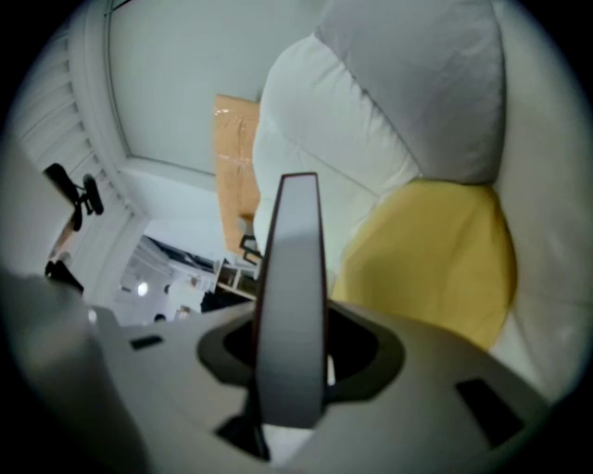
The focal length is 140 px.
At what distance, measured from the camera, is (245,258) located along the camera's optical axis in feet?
4.469

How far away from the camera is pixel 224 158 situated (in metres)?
0.815

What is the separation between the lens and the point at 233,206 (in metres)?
1.192

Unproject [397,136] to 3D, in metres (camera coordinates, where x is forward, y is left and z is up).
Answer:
(0.168, -0.152, 0.148)

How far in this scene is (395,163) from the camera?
0.663 ft

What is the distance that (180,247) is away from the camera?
2501mm

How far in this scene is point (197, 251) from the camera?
2465 millimetres

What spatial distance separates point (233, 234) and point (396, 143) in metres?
1.718

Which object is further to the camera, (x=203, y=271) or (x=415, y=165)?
(x=203, y=271)

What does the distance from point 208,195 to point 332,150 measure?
132.4cm

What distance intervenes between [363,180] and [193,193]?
4.969 ft

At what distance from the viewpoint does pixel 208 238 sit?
189.6 cm

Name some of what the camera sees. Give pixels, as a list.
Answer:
- yellow seat (435, 259)

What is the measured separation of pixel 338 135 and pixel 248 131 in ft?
2.298

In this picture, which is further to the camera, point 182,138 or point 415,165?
point 182,138

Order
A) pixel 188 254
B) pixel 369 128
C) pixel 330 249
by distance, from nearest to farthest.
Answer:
pixel 369 128
pixel 330 249
pixel 188 254

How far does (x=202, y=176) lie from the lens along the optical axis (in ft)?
3.798

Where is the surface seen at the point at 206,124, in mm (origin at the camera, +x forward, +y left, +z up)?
(797, 716, 816)
